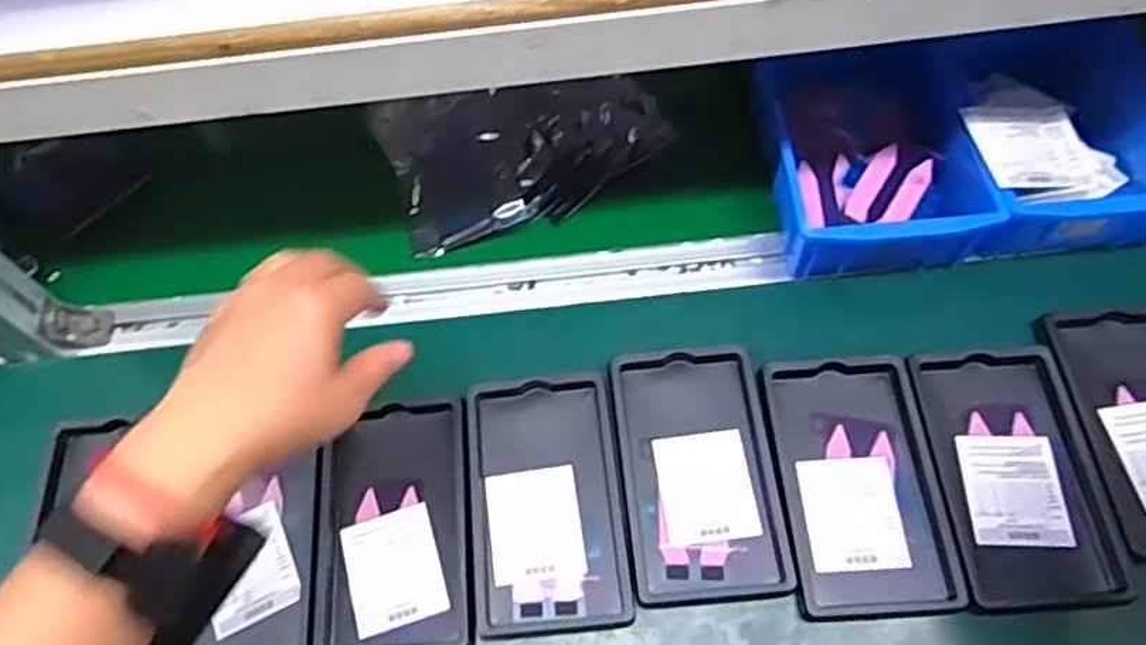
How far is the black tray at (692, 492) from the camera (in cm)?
50.9
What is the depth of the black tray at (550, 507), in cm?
50.3
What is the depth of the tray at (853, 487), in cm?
49.6
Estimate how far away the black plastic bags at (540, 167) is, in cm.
62.9
